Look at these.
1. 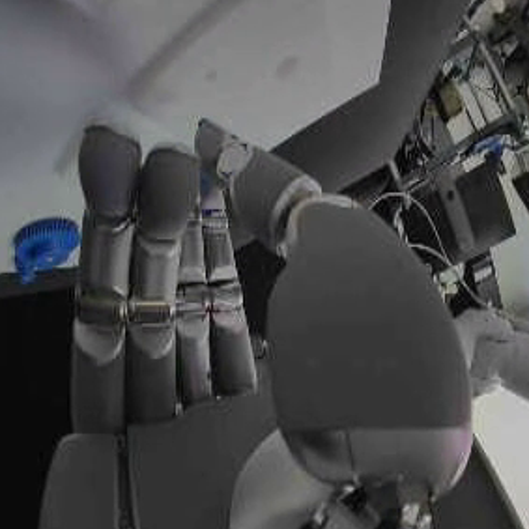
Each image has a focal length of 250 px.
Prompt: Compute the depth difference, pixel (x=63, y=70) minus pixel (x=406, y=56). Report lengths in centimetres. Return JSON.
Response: {"value_cm": -11.4}

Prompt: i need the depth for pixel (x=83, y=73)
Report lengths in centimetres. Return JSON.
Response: {"value_cm": 8.5}

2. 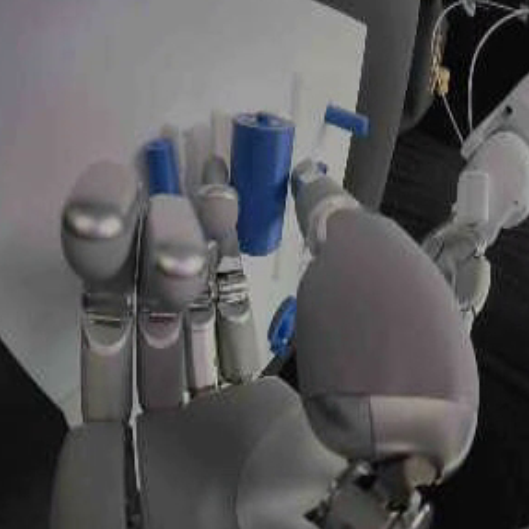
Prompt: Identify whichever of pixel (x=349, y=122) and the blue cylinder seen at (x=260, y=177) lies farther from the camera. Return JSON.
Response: {"value": "pixel (x=349, y=122)"}

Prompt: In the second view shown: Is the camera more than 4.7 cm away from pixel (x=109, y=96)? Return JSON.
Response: {"value": true}

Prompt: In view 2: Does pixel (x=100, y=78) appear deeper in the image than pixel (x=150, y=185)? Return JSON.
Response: {"value": false}

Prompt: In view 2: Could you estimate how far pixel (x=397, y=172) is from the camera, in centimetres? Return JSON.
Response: {"value_cm": 156.6}

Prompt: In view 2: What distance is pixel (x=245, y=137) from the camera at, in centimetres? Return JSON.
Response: {"value_cm": 12.5}

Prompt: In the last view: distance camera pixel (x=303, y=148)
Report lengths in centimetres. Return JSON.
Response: {"value_cm": 21.9}

